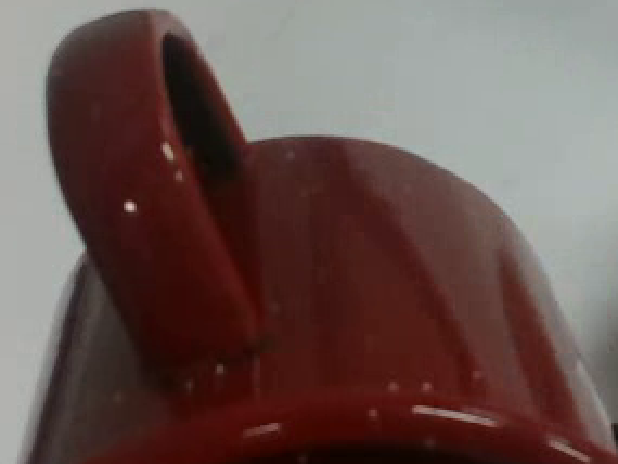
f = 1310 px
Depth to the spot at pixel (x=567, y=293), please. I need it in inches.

Close to 19.3 inches.

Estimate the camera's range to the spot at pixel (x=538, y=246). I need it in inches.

The spot at pixel (x=538, y=246) sits about 19.5 inches away.

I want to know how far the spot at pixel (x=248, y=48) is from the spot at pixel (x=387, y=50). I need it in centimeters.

Close to 5.6 centimeters.

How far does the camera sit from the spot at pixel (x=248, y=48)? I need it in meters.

Somewhere near 0.530 meters.

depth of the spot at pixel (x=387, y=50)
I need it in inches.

Its depth is about 20.7 inches.

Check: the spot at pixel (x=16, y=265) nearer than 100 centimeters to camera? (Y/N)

Y

